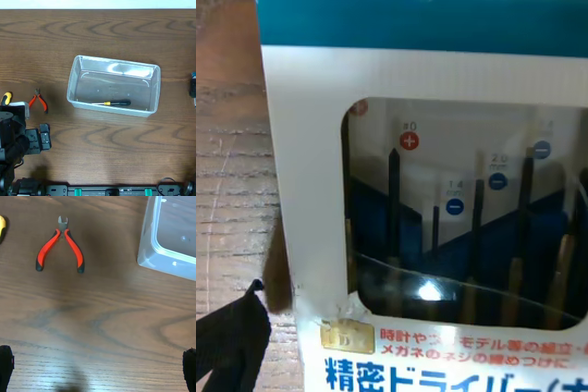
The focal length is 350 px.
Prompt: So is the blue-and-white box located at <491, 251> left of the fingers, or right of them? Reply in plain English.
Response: Compared with the jaws, the blue-and-white box located at <491, 251> is off to the right.

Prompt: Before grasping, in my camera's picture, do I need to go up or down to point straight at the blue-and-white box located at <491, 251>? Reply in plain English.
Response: In the camera picture, the vertical way to aim at the blue-and-white box located at <491, 251> is up.

